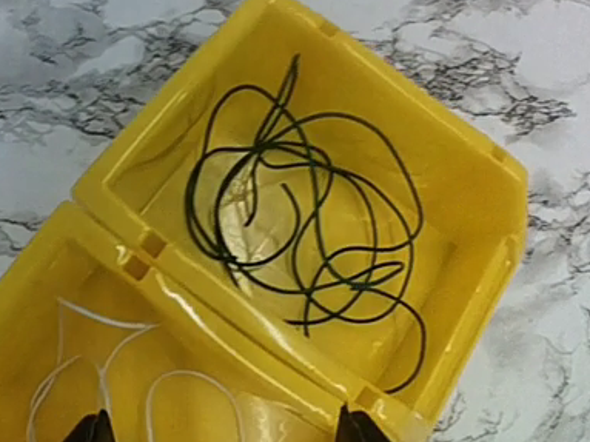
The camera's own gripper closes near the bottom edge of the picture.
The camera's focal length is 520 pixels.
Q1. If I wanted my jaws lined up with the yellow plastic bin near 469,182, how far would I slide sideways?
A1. 4.3 inches to the right

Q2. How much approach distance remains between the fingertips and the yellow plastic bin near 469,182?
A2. 5.0 inches

